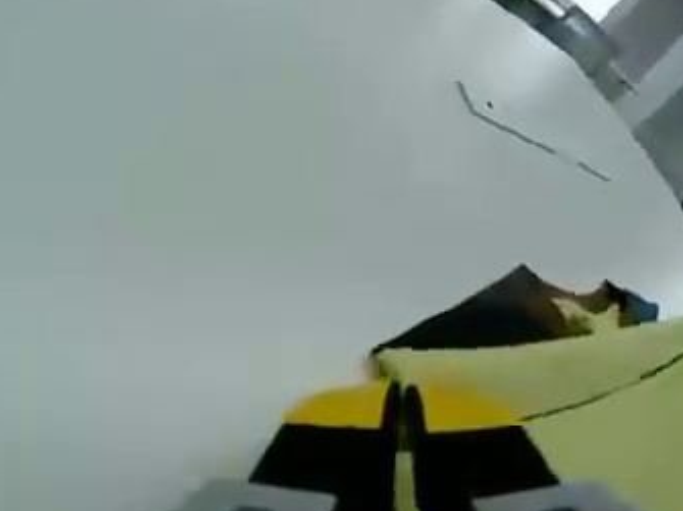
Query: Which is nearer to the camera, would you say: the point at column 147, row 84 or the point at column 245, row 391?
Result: the point at column 245, row 391
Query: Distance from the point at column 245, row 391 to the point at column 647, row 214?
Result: about 62.0 centimetres
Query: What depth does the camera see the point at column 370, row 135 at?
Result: about 25.7 centimetres
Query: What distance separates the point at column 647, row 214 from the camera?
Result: about 51.9 centimetres
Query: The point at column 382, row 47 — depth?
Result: about 34.5 centimetres
